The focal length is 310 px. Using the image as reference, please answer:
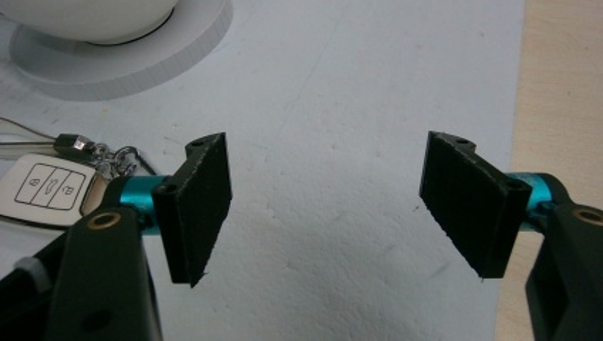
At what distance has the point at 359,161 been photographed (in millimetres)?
165

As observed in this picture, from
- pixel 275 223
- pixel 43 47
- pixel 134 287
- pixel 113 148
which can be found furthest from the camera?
pixel 43 47

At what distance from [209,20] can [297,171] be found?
144mm

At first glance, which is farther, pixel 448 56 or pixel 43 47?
pixel 43 47

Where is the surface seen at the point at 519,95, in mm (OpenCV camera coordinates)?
(141, -48, 198)

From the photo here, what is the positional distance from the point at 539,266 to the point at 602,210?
0.019 metres

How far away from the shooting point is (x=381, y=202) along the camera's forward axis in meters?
0.151

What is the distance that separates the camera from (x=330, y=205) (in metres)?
0.153

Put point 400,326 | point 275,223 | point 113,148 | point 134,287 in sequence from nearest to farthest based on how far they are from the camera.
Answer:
1. point 134,287
2. point 400,326
3. point 275,223
4. point 113,148

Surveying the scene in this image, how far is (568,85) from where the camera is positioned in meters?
0.199

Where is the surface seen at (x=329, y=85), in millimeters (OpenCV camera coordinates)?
(18, -54, 198)

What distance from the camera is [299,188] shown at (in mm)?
160

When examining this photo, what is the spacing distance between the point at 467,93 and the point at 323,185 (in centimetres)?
10.7

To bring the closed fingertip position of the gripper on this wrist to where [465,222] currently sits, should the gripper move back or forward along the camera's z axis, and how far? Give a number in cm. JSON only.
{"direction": "back", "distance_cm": 2.7}

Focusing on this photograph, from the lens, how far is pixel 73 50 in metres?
0.221

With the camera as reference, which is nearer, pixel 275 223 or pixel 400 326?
pixel 400 326

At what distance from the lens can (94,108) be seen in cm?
20.5

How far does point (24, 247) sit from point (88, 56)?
5.34 inches

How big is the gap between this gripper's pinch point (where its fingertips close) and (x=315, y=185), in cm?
4.7

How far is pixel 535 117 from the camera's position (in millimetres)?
187

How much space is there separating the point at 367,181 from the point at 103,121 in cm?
17.0

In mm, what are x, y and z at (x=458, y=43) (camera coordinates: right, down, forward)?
(108, -87, 210)

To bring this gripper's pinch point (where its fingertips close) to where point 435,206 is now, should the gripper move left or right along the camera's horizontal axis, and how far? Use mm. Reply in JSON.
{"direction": "right", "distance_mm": 35}

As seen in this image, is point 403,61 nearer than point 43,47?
Yes

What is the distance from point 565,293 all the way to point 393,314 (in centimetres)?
7.2

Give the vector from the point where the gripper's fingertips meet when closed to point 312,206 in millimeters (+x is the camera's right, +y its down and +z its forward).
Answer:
(-3, 12, 41)

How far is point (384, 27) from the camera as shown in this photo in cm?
22.6
